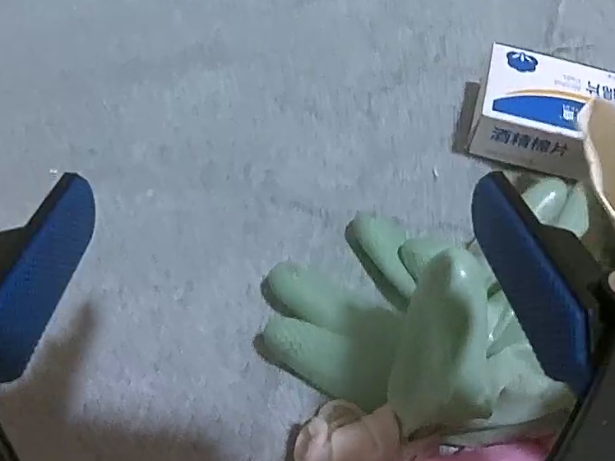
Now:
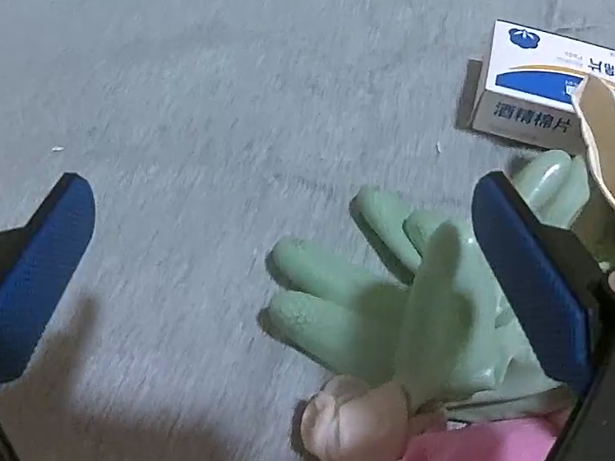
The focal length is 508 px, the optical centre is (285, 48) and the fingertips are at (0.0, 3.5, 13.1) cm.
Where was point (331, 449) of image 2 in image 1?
out of view
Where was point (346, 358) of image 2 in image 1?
[340, 383]
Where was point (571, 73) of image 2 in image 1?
[568, 97]
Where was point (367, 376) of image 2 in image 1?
[360, 402]
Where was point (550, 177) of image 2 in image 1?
[548, 203]
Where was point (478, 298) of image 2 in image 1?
[470, 331]
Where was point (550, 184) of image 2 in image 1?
[548, 209]
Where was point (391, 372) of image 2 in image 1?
[384, 398]
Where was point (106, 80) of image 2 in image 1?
[107, 99]
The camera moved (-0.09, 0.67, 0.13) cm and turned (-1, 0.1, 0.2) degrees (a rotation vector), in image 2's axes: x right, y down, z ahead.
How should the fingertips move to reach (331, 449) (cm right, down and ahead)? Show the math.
Same point in image 1: out of view, so can't triangulate
Depth by eye ≈ 11.4 cm
Right of the camera ≈ 1.4 cm
Down from the camera ≈ 11.8 cm
From the fingertips = (right, down, depth) - fingertips = (1.4, 11.8, 11.4) - (0.0, 3.5, 13.1) = (1.4, 8.3, -1.7) cm
Between the fingers? no
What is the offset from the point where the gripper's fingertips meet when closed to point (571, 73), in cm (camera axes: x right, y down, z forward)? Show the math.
Same point in image 1: (568, 97)
Lens distortion: too large to triangulate
Depth by eye ≈ 22.5 cm
Right of the camera ≈ 14.3 cm
Down from the camera ≈ 1.3 cm
From the fingertips = (right, down, depth) - fingertips = (14.3, 1.3, 22.5) - (0.0, 3.5, 13.1) = (14.3, -2.2, 9.4) cm
Between the fingers? no
